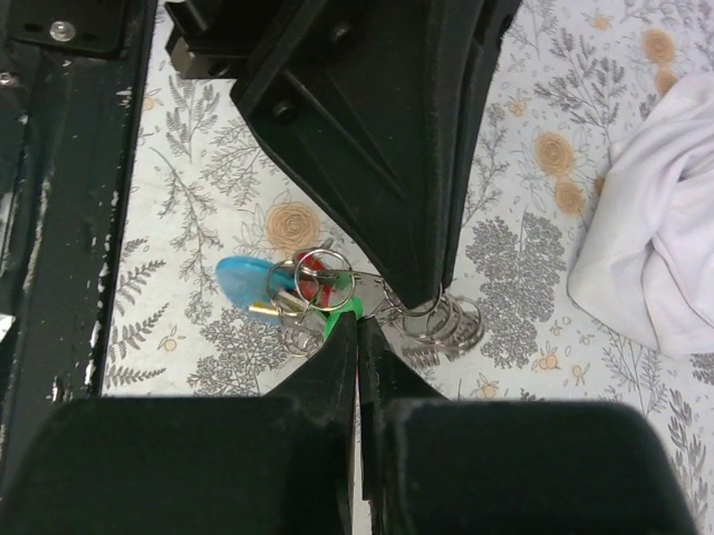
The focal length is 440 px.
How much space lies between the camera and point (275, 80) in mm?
116

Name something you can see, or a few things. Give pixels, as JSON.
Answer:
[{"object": "keyring", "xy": [298, 290]}]

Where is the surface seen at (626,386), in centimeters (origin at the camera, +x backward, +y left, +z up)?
(-35.5, -21.8, -9.3)

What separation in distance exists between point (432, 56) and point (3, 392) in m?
0.309

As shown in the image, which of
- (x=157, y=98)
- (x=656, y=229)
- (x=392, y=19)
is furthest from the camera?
(x=656, y=229)

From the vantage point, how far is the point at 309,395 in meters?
0.081

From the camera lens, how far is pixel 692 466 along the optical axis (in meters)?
0.355

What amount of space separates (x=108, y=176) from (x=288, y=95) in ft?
0.754

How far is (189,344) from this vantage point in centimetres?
29.0

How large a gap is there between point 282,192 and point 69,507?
30.3cm

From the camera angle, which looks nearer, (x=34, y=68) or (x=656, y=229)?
(x=34, y=68)

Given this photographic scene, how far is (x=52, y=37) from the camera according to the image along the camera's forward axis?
0.972 ft

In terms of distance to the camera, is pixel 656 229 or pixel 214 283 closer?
pixel 214 283

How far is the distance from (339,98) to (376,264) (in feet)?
0.166

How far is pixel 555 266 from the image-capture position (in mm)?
359

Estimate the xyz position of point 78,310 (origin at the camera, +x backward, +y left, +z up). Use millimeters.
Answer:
(-278, 182, -24)

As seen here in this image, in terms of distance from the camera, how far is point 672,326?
1.174ft

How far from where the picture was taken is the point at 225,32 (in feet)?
0.382
